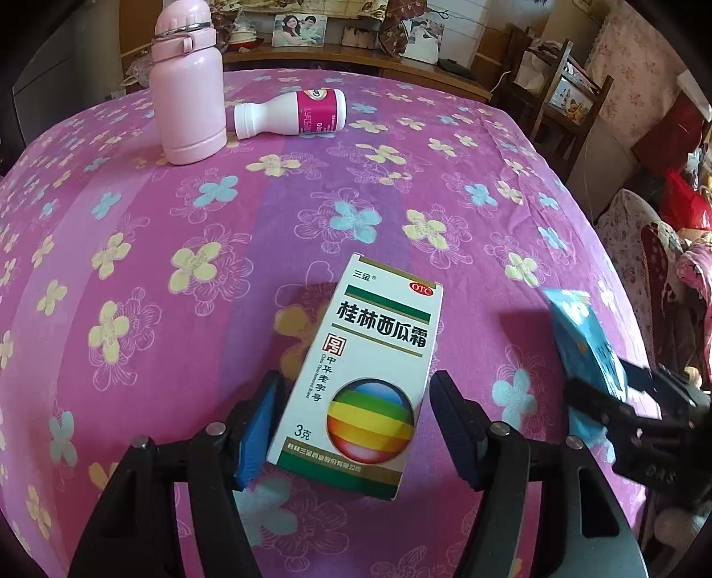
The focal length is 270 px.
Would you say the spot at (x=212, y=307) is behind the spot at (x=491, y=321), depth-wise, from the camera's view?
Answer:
nope
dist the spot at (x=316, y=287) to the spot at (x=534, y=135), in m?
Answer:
1.38 m
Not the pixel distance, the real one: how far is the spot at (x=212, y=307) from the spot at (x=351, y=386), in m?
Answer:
0.09 m
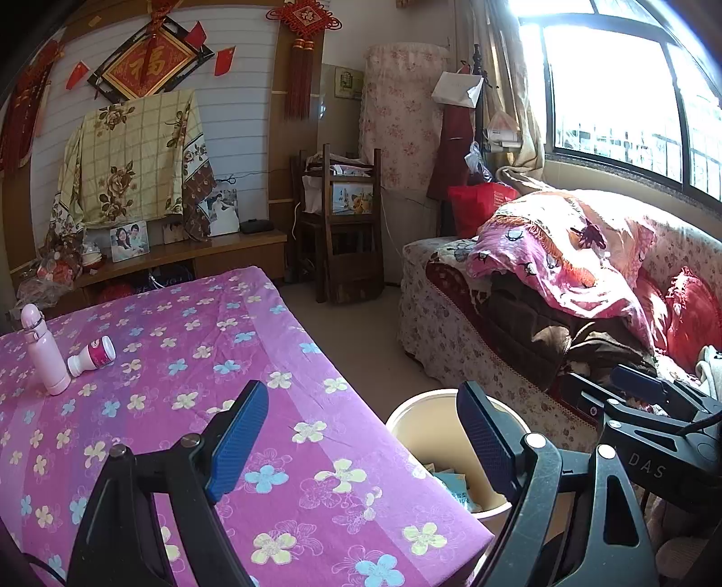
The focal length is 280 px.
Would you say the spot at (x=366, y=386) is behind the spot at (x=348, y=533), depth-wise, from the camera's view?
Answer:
yep
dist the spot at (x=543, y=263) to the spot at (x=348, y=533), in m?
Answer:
0.73 m
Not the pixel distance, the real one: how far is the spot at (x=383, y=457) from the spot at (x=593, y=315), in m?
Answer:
0.62 m
